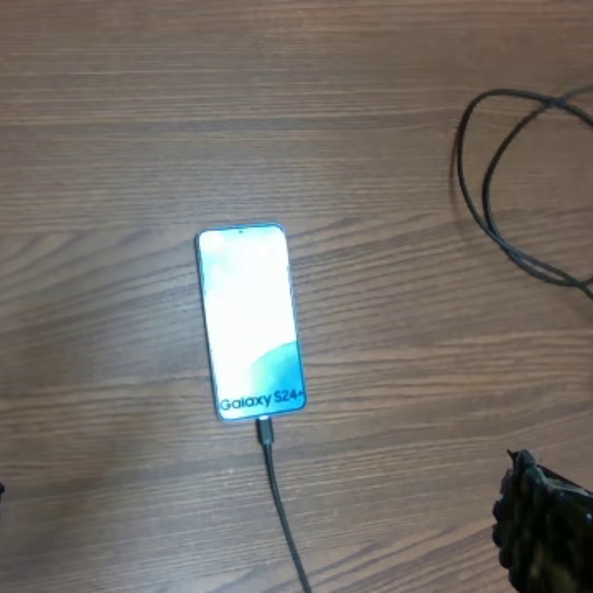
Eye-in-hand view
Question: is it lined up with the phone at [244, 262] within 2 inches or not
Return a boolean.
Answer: false

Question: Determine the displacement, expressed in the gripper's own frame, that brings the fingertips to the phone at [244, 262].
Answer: 0.2 inches to the left; 3.9 inches down; 13.5 inches forward

